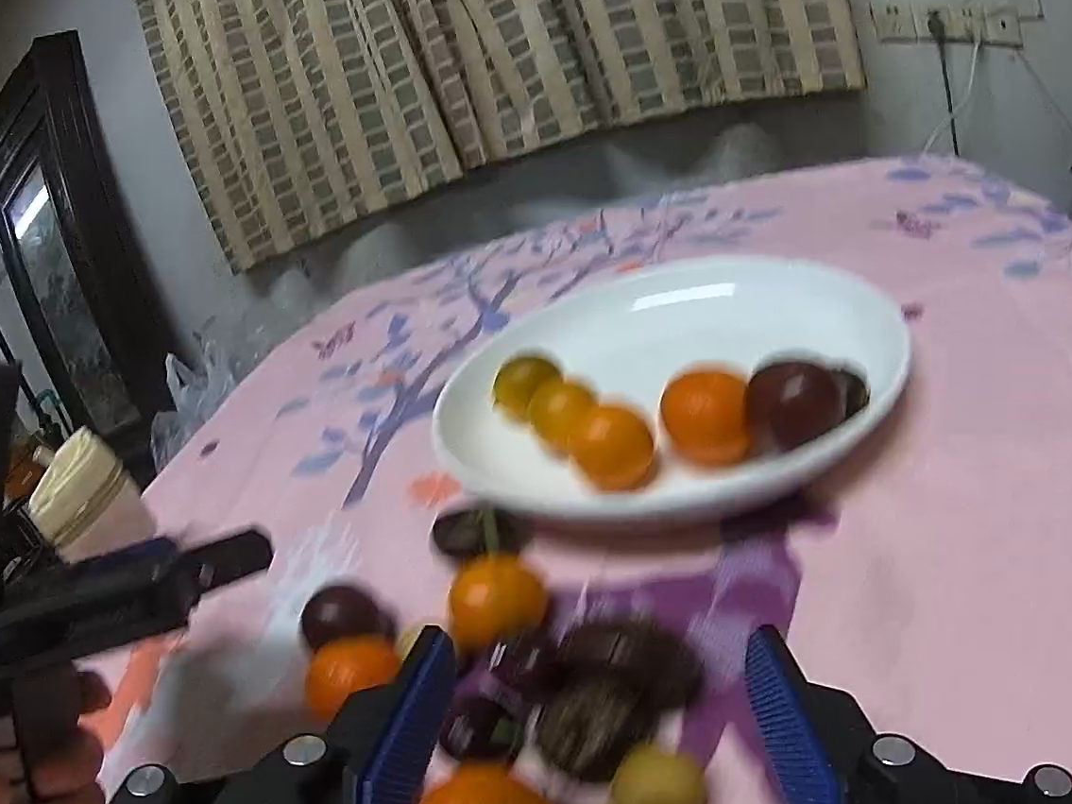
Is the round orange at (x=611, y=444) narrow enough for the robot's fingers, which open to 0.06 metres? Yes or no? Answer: yes
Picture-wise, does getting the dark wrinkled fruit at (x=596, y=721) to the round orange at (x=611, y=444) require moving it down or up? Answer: up
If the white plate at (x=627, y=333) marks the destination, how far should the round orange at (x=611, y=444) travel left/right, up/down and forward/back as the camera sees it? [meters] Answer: right: 0.013, up: 0.087, forward: 0.144
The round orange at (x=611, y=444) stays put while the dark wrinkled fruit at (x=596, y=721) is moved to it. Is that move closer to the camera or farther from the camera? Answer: farther
